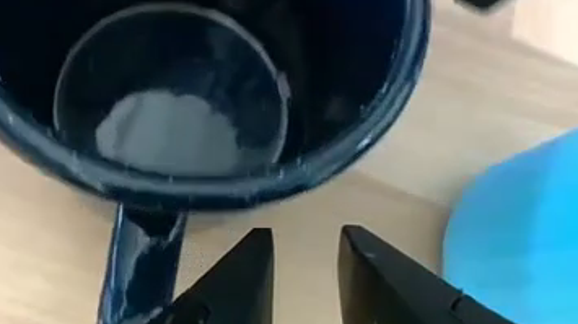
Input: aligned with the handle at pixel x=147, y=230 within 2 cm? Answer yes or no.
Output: no
